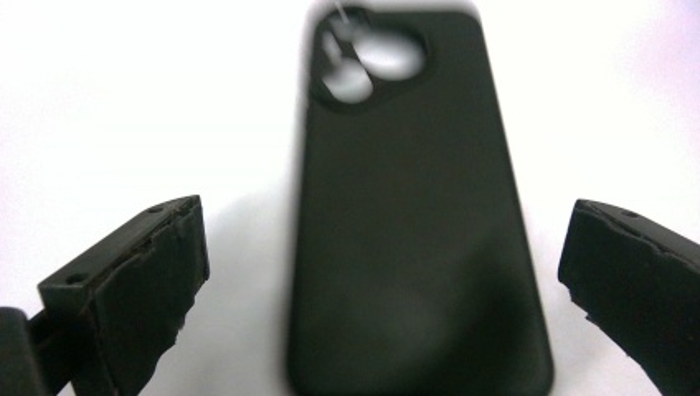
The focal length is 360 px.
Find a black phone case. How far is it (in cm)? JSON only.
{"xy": [416, 320], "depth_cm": 10.5}
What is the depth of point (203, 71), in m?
0.176
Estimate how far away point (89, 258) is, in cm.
6.4
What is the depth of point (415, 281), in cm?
12.7
